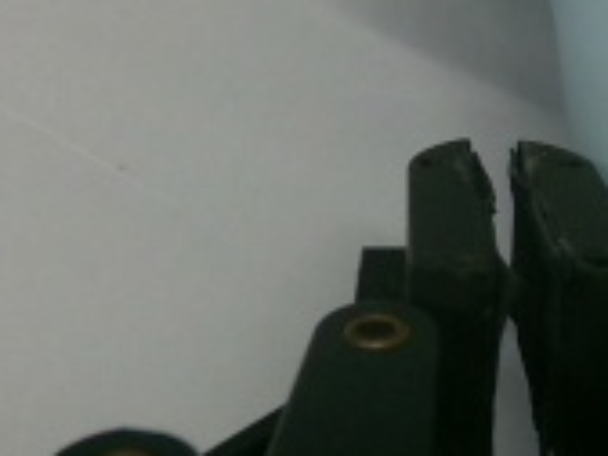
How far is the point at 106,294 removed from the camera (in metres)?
0.135

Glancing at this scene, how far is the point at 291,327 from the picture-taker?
0.128 metres

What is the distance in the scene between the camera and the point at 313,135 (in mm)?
134

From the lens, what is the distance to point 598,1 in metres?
0.086

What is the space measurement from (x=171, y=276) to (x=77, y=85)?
1.53 inches

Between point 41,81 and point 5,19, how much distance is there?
1.5 cm

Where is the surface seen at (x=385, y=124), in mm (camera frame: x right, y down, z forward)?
(14, -17, 131)

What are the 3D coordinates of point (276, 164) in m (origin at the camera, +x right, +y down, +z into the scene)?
(-0.004, -0.011, 0.134)

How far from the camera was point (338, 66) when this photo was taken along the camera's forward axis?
135 mm

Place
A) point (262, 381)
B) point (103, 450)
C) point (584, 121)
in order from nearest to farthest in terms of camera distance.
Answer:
point (103, 450)
point (584, 121)
point (262, 381)

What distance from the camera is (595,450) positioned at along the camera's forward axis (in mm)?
73

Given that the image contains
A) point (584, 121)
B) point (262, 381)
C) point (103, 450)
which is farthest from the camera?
point (262, 381)

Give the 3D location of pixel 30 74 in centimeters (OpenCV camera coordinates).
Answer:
(-4.7, -2.7, 14.5)

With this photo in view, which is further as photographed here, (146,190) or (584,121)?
(146,190)

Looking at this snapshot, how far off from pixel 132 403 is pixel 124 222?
2.9 centimetres

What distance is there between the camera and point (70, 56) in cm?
14.5

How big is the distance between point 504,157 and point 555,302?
5.9 cm

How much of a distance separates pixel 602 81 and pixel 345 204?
5.3cm

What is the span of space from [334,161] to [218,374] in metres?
0.039

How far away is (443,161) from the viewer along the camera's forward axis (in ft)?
0.312

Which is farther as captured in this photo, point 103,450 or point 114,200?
point 114,200

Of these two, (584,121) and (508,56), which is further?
(508,56)

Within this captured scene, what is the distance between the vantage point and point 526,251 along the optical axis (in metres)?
0.082
